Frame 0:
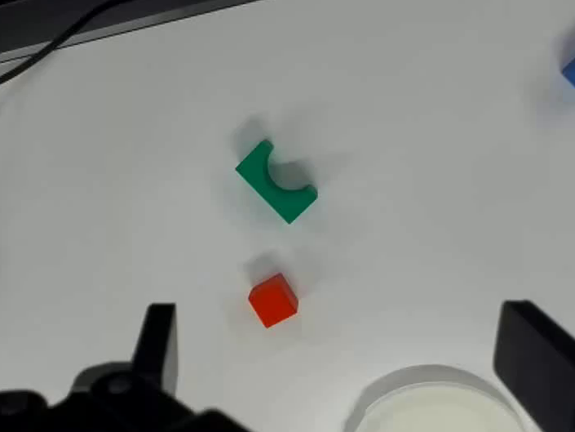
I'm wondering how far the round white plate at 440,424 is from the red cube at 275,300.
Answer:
about 17.7 centimetres
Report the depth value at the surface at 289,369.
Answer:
about 51.1 centimetres
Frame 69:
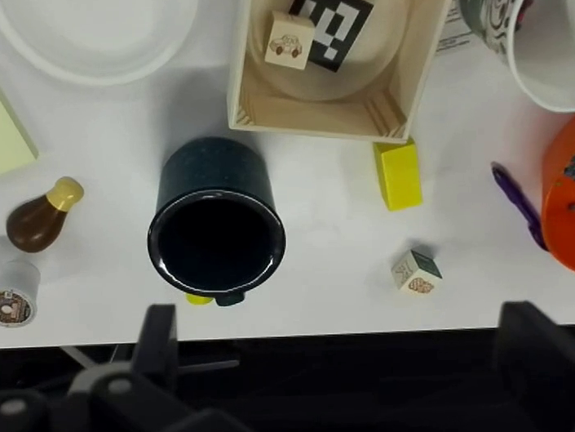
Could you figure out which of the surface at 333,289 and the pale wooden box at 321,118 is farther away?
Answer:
the surface at 333,289
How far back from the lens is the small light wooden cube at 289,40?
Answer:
about 42.4 centimetres
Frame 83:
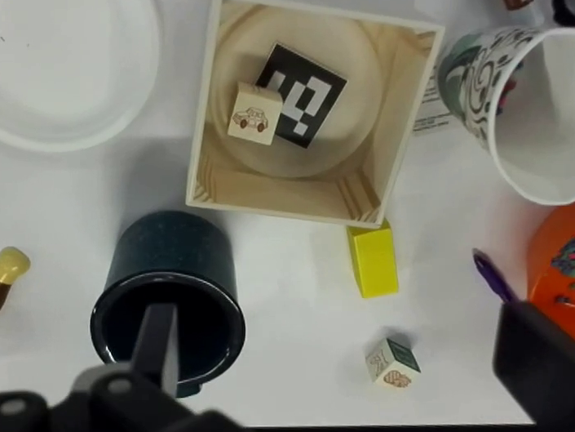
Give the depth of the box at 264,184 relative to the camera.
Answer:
about 42.5 centimetres
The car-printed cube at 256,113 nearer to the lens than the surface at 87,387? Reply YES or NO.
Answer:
NO
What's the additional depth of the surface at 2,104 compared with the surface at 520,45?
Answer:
about 7.8 centimetres
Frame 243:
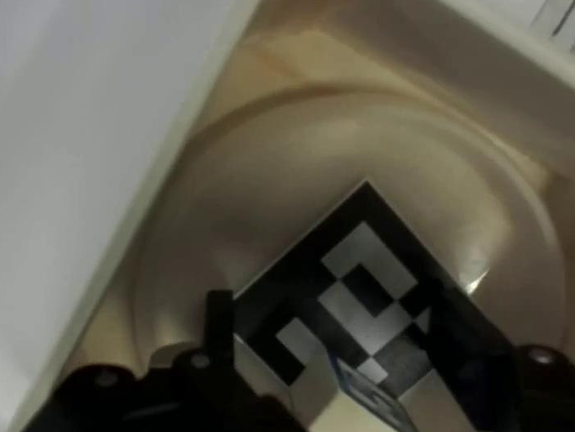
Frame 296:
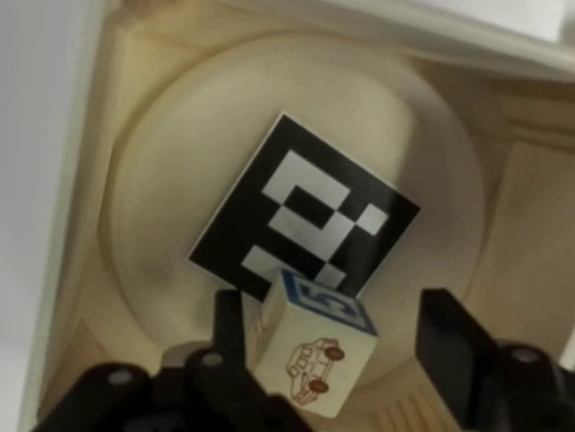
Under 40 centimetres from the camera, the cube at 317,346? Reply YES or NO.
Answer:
YES
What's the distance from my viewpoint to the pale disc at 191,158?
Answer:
about 17.6 centimetres
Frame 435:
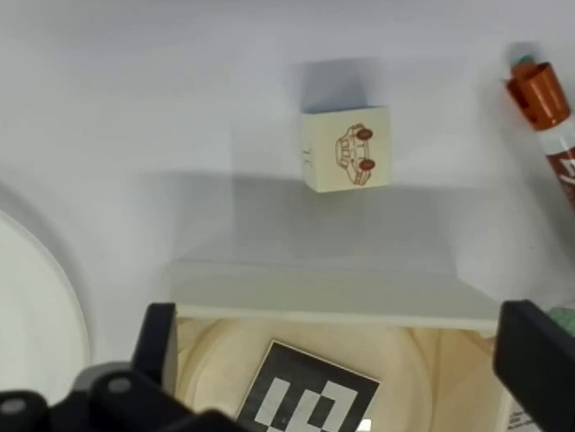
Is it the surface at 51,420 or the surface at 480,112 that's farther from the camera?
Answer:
the surface at 480,112
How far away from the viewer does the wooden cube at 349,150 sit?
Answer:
about 24.1 centimetres
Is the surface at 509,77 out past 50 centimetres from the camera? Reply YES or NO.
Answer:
NO
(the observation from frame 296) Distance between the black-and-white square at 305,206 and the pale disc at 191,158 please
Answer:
about 3.7 centimetres
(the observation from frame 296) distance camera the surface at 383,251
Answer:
about 19.2 centimetres
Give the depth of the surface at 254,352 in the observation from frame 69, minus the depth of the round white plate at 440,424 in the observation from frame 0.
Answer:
106.1 centimetres
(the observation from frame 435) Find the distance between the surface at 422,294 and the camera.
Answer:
about 24.0 centimetres
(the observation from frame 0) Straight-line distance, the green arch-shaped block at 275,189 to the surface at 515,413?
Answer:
about 26.8 centimetres
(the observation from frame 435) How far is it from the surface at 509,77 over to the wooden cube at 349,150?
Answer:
about 7.8 centimetres
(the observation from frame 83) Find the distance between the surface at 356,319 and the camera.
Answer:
about 52.7 centimetres
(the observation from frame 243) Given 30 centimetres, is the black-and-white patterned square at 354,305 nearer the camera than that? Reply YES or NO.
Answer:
YES
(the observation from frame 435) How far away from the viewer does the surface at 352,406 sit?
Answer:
about 27.4 centimetres
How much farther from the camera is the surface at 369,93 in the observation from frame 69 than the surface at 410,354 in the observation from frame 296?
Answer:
27.7 centimetres
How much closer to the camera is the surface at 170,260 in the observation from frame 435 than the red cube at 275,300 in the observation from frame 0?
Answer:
21.5 centimetres
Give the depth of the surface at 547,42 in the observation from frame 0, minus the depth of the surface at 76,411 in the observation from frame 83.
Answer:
33.0 centimetres
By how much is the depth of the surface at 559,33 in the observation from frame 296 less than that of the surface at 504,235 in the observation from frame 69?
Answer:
40.2 centimetres
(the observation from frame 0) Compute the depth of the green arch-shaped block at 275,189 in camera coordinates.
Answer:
about 45.9 centimetres
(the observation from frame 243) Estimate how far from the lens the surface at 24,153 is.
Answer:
about 15.0 centimetres
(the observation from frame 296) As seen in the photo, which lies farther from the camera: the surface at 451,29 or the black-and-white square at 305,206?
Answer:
the black-and-white square at 305,206
